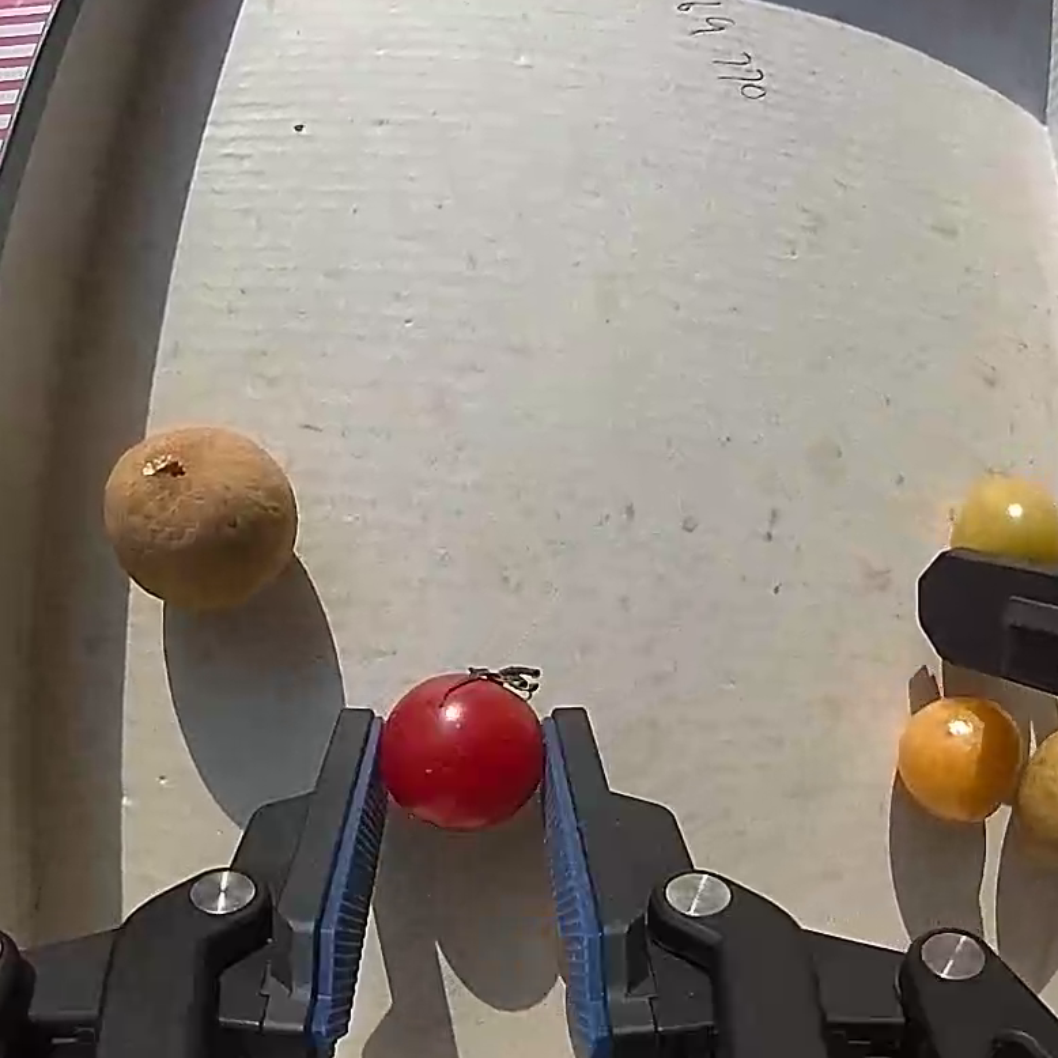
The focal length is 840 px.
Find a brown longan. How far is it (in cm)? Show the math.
Position in the image: (200, 516)
Endpoints: (189, 427), (212, 611)
Size in the image = √((212 − 189)² + (611 − 427)²) = 185 px
Physical size ≈ 2.5 cm
Depth = focal length × physical size / size in the image = 840 × 2.5 / 185 = 11.4 cm
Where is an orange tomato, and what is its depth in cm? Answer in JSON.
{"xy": [962, 756], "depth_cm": 11.3}
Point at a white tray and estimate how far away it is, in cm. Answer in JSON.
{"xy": [594, 244], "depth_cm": 13.5}
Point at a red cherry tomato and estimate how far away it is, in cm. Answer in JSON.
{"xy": [461, 767], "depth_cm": 10.4}
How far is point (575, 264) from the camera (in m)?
0.134
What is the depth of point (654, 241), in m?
0.136
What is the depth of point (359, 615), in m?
0.127
